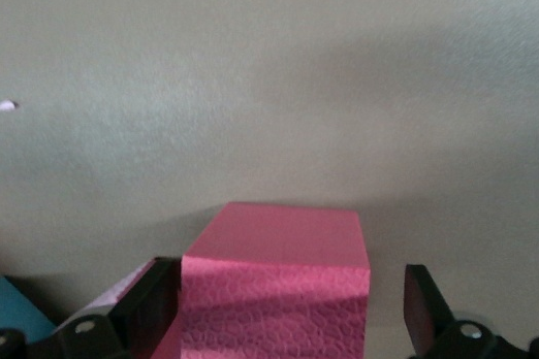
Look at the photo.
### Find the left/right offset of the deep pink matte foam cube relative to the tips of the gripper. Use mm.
2 mm to the left, approximately.

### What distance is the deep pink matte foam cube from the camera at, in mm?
It's 127 mm away.

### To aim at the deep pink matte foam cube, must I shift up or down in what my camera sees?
Up, toward the deep pink matte foam cube.

